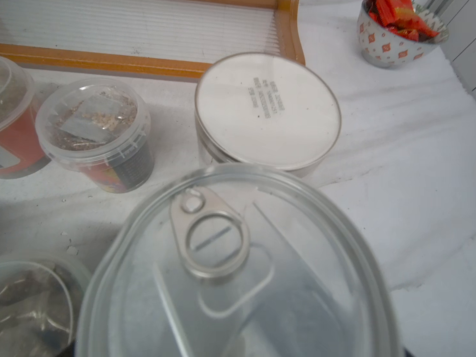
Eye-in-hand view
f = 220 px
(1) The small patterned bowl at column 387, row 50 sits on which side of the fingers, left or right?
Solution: Right
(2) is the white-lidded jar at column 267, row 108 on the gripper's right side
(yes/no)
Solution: Yes
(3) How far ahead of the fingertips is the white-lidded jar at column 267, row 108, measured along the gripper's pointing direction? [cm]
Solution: Roughly 6.3 cm
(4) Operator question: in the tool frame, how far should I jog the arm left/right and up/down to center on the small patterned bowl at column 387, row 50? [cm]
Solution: Right: 20.1 cm, up: 8.6 cm
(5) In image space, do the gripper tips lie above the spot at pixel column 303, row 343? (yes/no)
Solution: Yes
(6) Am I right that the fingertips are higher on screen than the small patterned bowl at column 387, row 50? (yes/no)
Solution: No
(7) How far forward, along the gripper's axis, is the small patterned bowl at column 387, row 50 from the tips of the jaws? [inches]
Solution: Roughly 10.4 in
